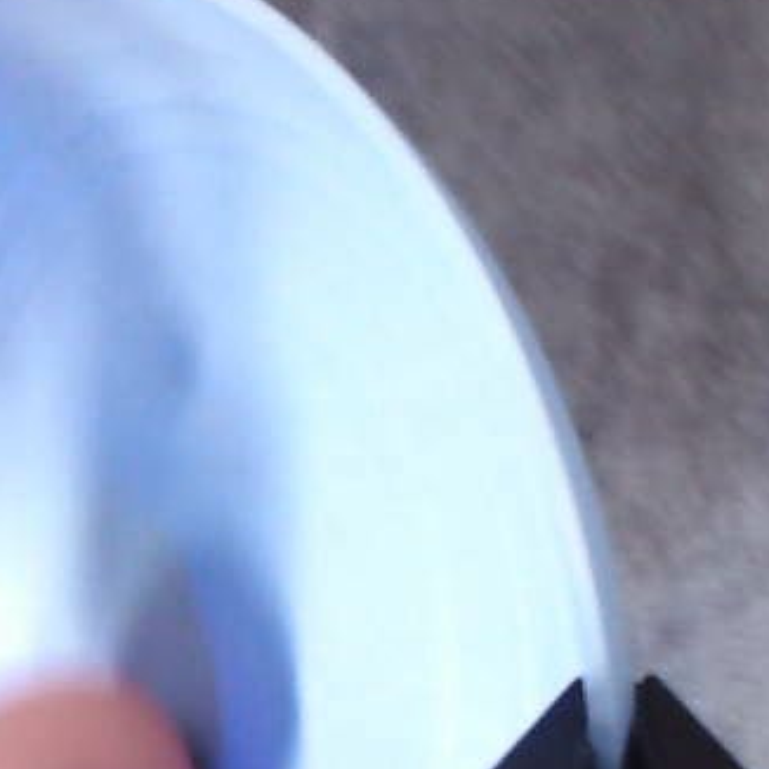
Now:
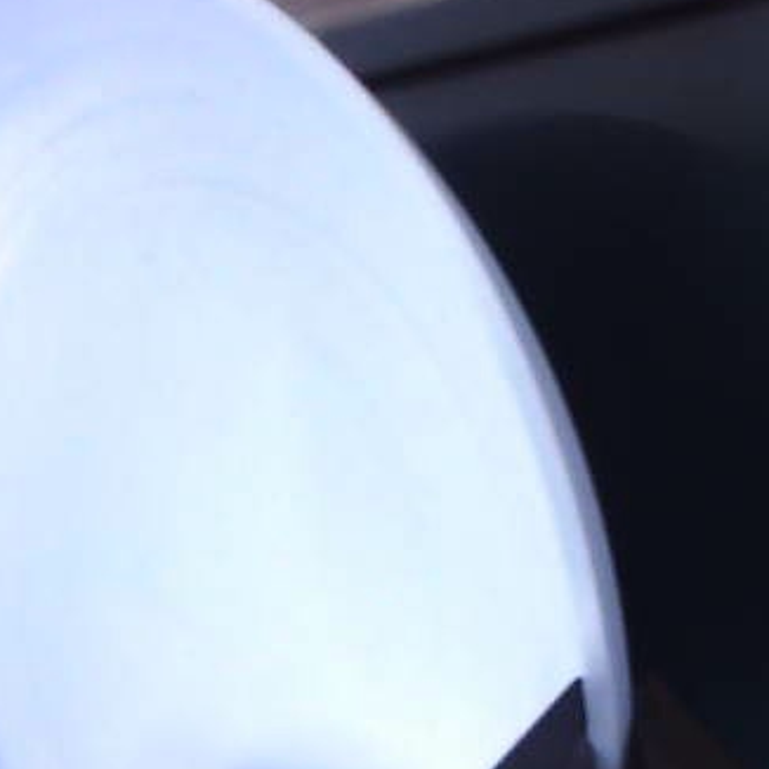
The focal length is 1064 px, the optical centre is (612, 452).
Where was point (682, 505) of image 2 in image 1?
out of view
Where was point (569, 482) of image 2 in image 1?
moved
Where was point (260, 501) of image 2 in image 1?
out of view
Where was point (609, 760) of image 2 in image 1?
on the gripper
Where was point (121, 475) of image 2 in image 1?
out of view
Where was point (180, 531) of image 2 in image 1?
out of view
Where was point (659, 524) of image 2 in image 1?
out of view
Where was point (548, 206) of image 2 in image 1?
out of view
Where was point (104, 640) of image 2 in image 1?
out of view
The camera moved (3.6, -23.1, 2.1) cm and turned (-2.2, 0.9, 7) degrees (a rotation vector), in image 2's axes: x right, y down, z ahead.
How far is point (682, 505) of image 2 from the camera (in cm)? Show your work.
Match in image 1: out of view, so can't triangulate
Estimated depth ≈ 15.2 cm
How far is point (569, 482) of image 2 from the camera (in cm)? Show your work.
Match in image 1: it moved, so can't triangulate
Estimated depth ≈ 10.1 cm
